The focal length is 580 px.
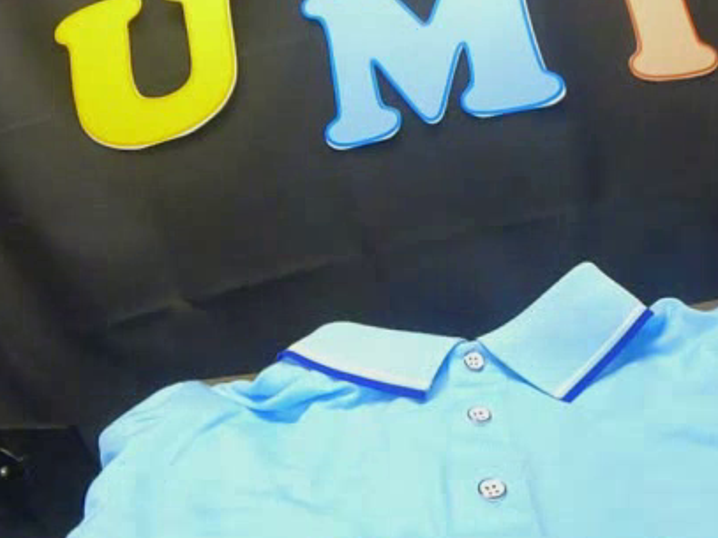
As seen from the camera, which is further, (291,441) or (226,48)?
(226,48)

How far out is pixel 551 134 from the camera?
2.547ft

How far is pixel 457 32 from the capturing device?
2.493 ft

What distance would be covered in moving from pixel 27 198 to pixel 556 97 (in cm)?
83.2

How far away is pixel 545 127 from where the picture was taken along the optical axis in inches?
30.53

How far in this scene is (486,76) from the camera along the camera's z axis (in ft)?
2.52

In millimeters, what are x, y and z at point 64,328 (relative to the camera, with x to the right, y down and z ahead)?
(-485, 94, 845)

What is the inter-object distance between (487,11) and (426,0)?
0.298 feet

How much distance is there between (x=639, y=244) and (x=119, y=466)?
2.554ft

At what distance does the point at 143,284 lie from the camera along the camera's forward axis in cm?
84.2

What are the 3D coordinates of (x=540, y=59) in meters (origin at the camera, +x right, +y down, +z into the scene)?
(0.242, -0.355, 0.759)

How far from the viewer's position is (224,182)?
818 millimetres

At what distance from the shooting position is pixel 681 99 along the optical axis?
753 millimetres

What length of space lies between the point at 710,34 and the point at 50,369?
1221 millimetres

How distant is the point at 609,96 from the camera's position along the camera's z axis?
0.76m

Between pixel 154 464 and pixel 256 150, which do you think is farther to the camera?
pixel 256 150

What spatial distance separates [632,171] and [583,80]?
176 millimetres

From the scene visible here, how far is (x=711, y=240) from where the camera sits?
0.79m

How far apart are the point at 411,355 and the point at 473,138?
0.56m

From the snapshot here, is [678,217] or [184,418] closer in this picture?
[184,418]

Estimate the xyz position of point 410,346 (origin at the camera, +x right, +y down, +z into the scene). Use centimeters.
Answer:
(2.8, 5.0, 32.3)
